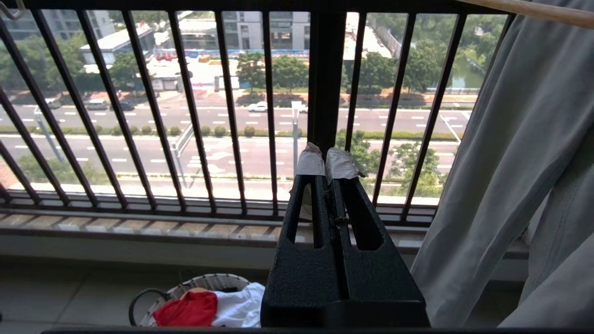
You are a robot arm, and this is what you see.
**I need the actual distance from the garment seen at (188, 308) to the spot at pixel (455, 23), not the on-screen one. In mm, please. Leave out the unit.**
1049

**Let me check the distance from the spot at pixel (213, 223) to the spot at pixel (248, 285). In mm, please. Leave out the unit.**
376

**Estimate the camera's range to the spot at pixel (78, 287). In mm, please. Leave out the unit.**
1299

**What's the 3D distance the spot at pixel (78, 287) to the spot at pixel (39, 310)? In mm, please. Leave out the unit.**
141

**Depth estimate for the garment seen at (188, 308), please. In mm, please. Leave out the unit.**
839

